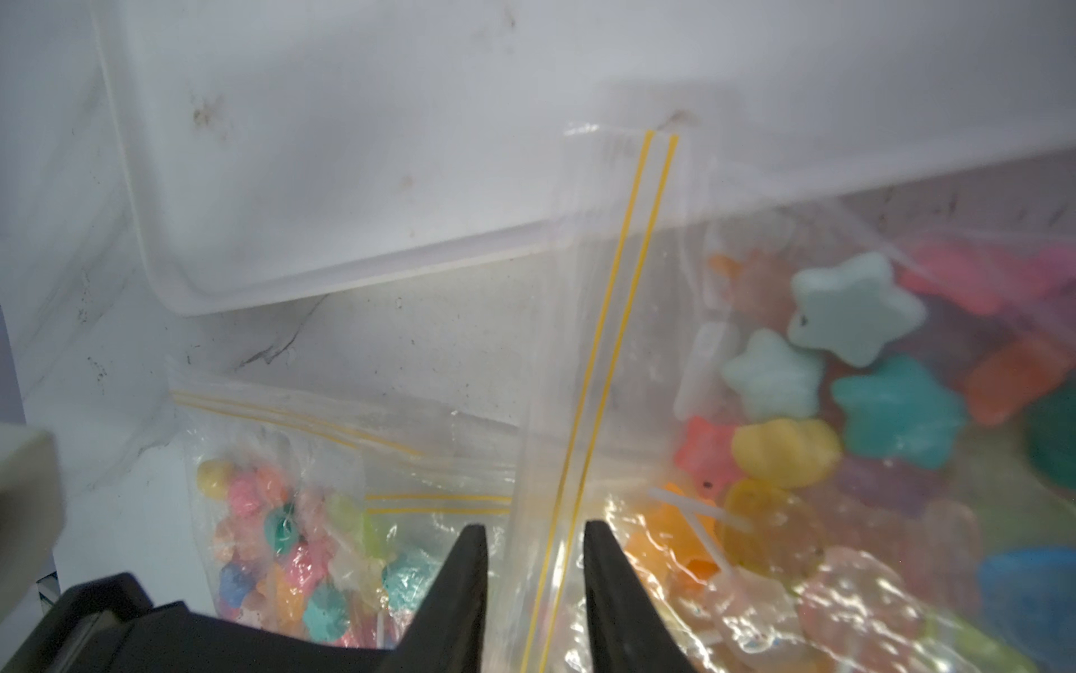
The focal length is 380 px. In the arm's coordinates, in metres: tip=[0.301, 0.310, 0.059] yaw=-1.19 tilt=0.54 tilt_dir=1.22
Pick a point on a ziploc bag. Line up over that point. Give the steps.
Ziploc bag: pixel (805, 496)
Going straight down, the gripper lands at: (582, 472)
Offset right in the picture ≈ 0.062 m
Offset up in the picture ≈ 0.012 m, ignoring height (the point only appears below the landing spot because of the viewpoint)
Picture right, in the arm's axes = (cos(yaw), sin(yaw)) = (cos(-1.19), sin(-1.19)) = (0.372, -0.928)
Picture up, in the arm's axes = (-sin(yaw), cos(yaw)) = (0.928, 0.372)
Move = offset right × picture right + offset up × picture up = 0.062 × (0.372, -0.928) + 0.012 × (0.928, 0.372) = (0.034, -0.053) m
New position = tip + move = (0.301, 0.310) + (0.034, -0.053) = (0.335, 0.257) m
Distance to move = √(0.034² + (-0.053)²) = 0.063 m
Lined up already (within 0.02 m)? 0.063 ≥ 0.02, so no
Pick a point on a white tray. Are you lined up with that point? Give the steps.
White tray: pixel (338, 136)
Going straight down, the gripper lands at: (582, 472)
Offset right in the picture ≈ -0.103 m
Offset up in the picture ≈ 0.118 m
Picture right, in the arm's axes = (cos(yaw), sin(yaw)) = (cos(-1.19), sin(-1.19)) = (0.372, -0.928)
Picture up, in the arm's axes = (-sin(yaw), cos(yaw)) = (0.928, 0.372)
Move = offset right × picture right + offset up × picture up = -0.103 × (0.372, -0.928) + 0.118 × (0.928, 0.372) = (0.071, 0.139) m
New position = tip + move = (0.301, 0.310) + (0.071, 0.139) = (0.372, 0.449) m
Distance to move = √(0.071² + 0.139²) = 0.156 m
Lined up (within 0.02 m)? 0.156 ≥ 0.02, so no
